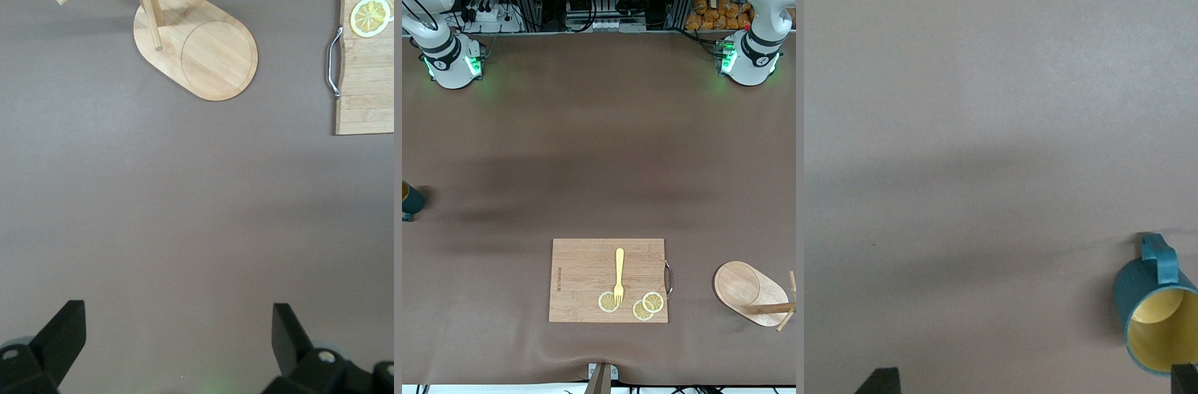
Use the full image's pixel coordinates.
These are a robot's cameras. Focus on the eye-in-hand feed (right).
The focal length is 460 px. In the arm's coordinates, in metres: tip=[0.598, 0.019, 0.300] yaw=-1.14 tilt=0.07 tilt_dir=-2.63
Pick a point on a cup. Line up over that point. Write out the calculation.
Cup: at (1167, 319)
Spot straight below the gripper: (1053, 208)
Error right in the picture ≈ 0.116 m
Error up in the picture ≈ -0.118 m
Picture right, in the arm's axes = (cos(yaw), sin(yaw)) = (cos(-1.14), sin(-1.14)) = (0.418, -0.909)
Picture up, in the arm's axes = (-sin(yaw), cos(yaw)) = (0.909, 0.418)
Move = error right · picture right + error up · picture up = 0.116 · (0.418, -0.909) + (-0.118) · (0.909, 0.418) = (-0.059, -0.155) m
New position = tip + move = (0.598, 0.019) + (-0.059, -0.155) = (0.539, -0.136) m
Distance to move = √((-0.059)² + (-0.155)²) = 0.166 m
Lined up to begin with (within 0.02 m)? 0.166 ≥ 0.02, so no
